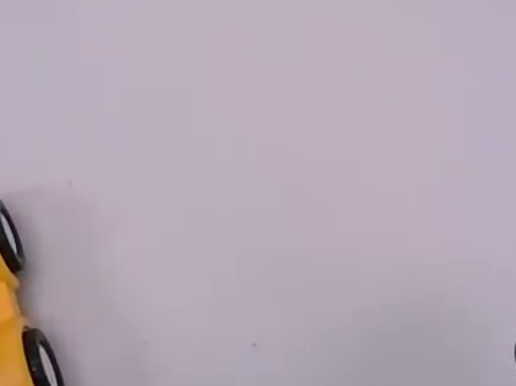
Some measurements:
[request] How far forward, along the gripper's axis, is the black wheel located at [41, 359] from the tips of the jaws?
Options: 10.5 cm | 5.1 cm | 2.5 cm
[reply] 5.1 cm
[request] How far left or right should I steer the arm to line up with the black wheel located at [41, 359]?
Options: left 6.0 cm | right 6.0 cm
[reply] left 6.0 cm
